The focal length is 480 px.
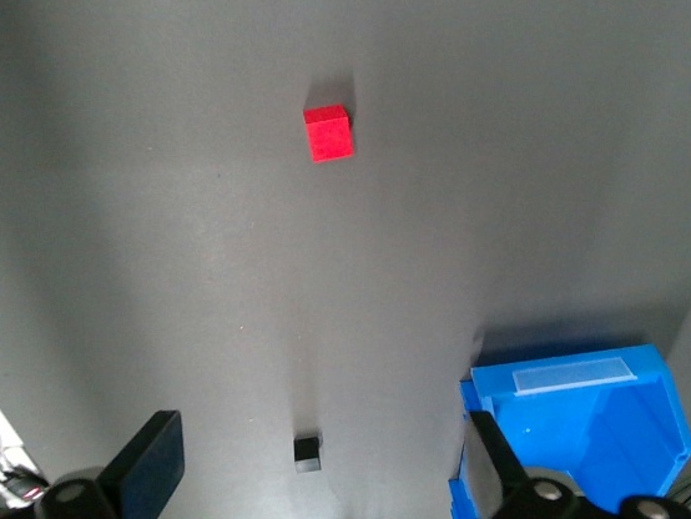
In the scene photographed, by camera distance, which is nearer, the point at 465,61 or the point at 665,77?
the point at 465,61

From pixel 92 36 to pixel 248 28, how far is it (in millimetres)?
118

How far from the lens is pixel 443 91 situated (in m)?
0.432

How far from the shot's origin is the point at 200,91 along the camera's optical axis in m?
0.401

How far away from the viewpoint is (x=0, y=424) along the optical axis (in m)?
0.610

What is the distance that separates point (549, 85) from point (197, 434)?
620mm

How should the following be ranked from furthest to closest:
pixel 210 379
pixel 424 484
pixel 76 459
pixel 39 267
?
pixel 424 484 > pixel 76 459 > pixel 210 379 > pixel 39 267

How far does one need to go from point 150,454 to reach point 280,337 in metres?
0.464

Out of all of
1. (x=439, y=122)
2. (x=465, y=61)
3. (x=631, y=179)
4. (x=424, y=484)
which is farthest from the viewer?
(x=424, y=484)

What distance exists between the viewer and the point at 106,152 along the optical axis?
420mm

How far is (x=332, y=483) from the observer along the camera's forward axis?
813mm

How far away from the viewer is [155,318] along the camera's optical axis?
54.2 cm

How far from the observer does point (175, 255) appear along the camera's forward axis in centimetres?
49.4

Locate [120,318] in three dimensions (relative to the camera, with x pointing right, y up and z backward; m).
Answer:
(-0.250, -0.066, -0.534)

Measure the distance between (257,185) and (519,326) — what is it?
0.394 meters

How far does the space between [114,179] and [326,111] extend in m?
0.202

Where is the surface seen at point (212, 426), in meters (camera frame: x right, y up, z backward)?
(-0.186, -0.233, -0.675)

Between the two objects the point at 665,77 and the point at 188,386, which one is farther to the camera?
the point at 188,386

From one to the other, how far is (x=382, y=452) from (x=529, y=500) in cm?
72.4

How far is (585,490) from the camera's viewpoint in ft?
2.662

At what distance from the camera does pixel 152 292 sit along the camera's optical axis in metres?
0.519

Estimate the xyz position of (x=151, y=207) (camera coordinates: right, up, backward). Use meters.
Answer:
(-0.185, 0.049, -0.458)

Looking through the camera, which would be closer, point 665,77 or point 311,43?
point 311,43
